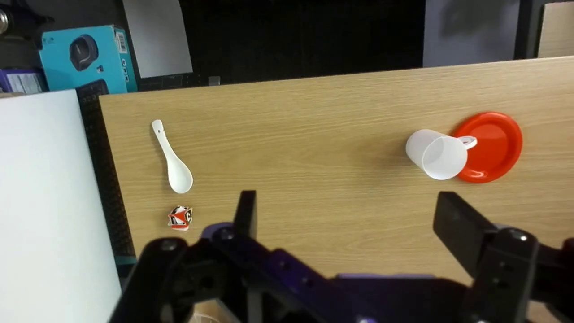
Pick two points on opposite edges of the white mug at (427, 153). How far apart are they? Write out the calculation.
Actual span ≈ 10.3 cm
Edges: (405, 149), (466, 160)
Span in the image = √((466 - 405)² + (160 - 149)²) = 62 px
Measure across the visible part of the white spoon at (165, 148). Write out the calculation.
Actual span ≈ 14.4 cm
Edges: (152, 122), (186, 191)
Span in the image = √((186 - 152)² + (191 - 122)²) = 77 px
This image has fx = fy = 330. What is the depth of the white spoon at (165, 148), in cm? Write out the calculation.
Distance from the camera = focal length · actual span / span in the image = 330 · 14.4 / 77 = 61.7 cm
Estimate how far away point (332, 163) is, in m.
0.629
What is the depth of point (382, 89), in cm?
58.8
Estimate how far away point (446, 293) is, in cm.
9.0
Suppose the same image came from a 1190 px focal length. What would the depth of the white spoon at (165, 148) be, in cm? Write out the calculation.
Distance from the camera = focal length · actual span / span in the image = 1190 · 14.4 / 77 = 222.5 cm
